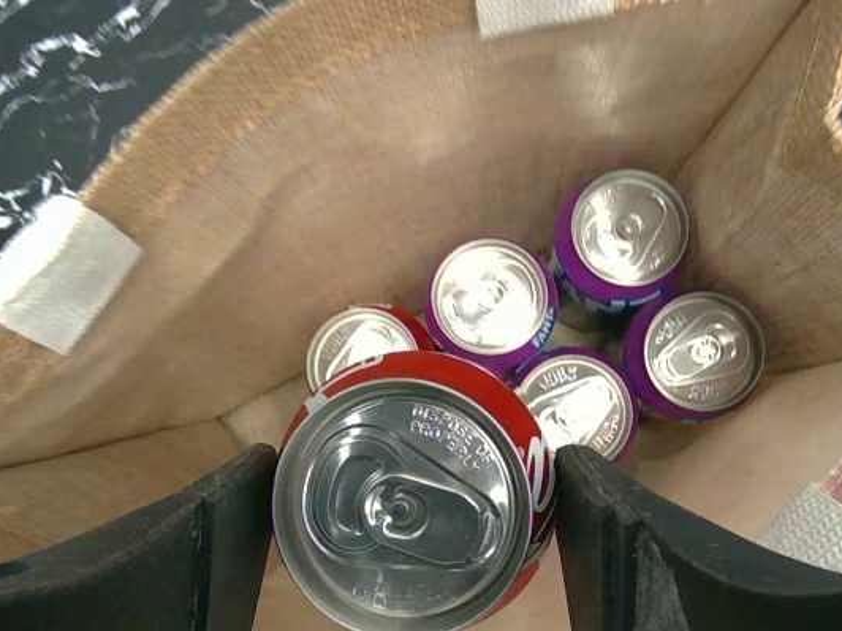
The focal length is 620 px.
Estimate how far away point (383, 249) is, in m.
0.304
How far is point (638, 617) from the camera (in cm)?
8.9
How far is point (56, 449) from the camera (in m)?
0.227
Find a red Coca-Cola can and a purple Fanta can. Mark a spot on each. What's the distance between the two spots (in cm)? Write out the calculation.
Red Coca-Cola can: at (415, 483), depth ≈ 12.3 cm
Purple Fanta can: at (493, 296), depth ≈ 29.0 cm
Gap in the image plane ≈ 6.6 cm
Depth gap = 29.0 − 12.3 = 16.7 cm
Distance = √(gap in the image plane² + depth gap²) = √(6.6² + 16.7²) = 18.0 cm
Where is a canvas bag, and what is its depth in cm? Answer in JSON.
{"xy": [360, 138], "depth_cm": 21.4}
